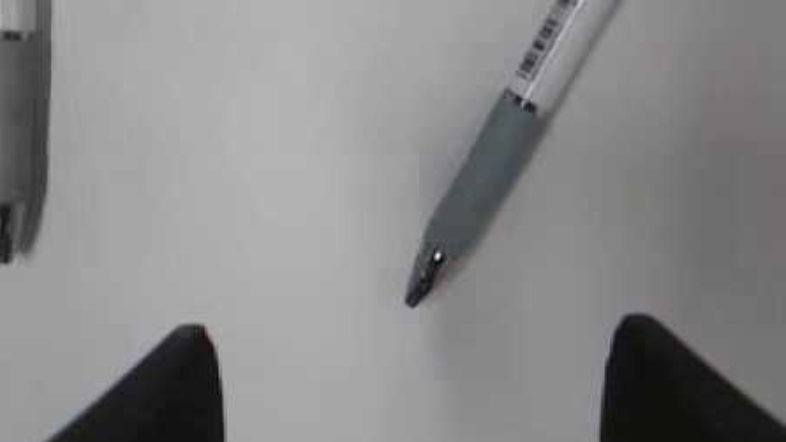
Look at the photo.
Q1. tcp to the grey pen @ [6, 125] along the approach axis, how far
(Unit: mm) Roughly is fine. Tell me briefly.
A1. Roughly 91 millimeters.

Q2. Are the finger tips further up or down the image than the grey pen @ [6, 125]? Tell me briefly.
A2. The finger tips are further down in the image.

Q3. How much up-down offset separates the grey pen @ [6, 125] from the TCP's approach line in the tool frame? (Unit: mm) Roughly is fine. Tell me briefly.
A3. I'd say 8 millimeters up.

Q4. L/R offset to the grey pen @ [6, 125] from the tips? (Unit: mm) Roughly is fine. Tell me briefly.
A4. Maybe 91 millimeters to the left.

